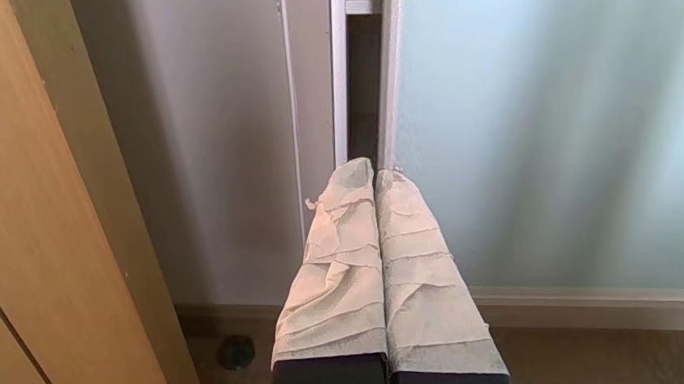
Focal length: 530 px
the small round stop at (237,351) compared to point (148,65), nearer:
point (148,65)
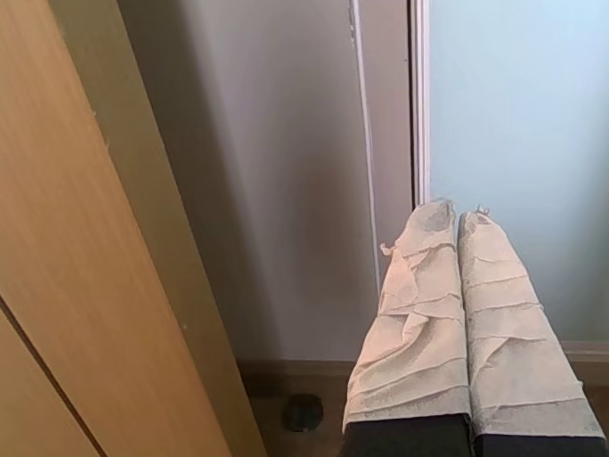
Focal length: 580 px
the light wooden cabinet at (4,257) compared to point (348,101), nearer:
light wooden cabinet at (4,257)
